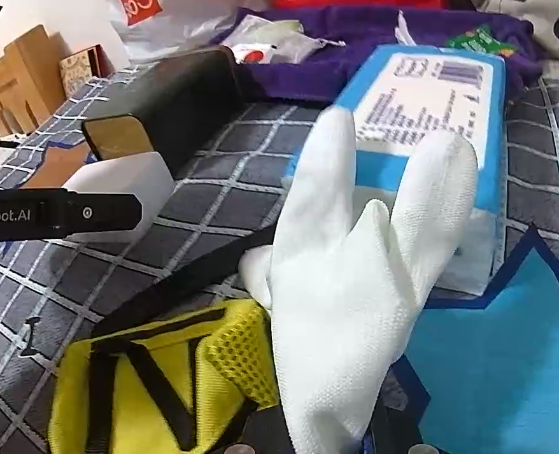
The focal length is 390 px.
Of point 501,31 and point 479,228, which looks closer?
point 479,228

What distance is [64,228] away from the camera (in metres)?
0.14

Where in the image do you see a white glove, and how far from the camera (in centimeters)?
(356, 285), 9.4 centimeters

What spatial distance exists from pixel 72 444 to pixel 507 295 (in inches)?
8.00

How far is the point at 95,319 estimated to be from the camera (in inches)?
8.19

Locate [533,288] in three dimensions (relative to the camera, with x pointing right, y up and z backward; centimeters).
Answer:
(11.6, -2.6, -15.2)

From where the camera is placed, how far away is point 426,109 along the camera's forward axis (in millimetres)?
173

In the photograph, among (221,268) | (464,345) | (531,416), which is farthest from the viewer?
(221,268)

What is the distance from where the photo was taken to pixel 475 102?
172mm

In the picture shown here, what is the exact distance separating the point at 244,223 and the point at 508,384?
0.17 m

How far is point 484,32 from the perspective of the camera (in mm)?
338

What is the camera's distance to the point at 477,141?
0.15m

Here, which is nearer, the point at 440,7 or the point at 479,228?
the point at 479,228

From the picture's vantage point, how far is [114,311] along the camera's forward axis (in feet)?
0.68

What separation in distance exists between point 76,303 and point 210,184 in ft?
0.39

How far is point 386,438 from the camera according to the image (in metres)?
0.08

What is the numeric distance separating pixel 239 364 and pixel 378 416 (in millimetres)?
65

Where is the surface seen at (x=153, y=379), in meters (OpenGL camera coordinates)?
(-0.056, -0.063, -0.152)
